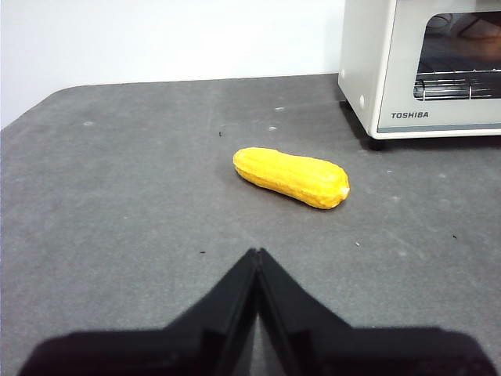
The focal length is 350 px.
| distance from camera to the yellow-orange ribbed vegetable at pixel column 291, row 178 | 13.5 inches |
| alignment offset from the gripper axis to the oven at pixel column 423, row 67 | Right by 6.8 inches, up by 2.3 inches |
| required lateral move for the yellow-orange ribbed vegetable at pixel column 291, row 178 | Right |
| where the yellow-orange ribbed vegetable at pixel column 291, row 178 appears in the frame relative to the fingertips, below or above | Above |
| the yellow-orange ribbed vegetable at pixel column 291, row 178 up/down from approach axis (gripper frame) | Down by 1.6 inches |
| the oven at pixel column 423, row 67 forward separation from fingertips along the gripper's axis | 11.4 inches |
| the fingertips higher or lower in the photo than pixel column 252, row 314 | Higher |
